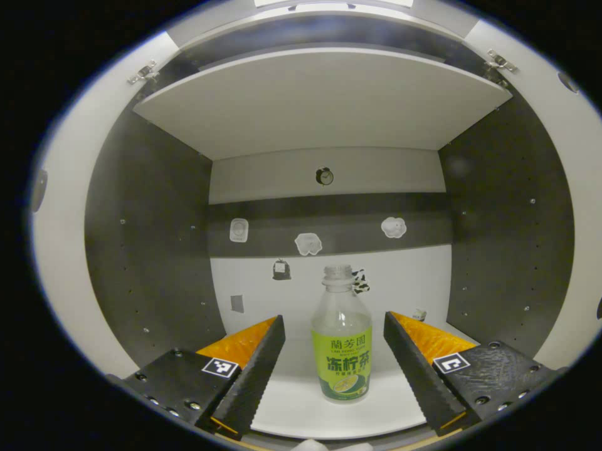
nearest to cam (the spot at pixel [418, 112]|the spot at pixel [431, 267]):
The spot at pixel [418, 112]
range to the spot at pixel [449, 128]:
0.229 metres
distance camera to the spot at pixel [501, 241]:
0.168 metres
distance to the spot at pixel [190, 139] minus distance to the spot at pixel [205, 98]:
0.093 metres
the spot at pixel [290, 156] camera range:
0.355 metres
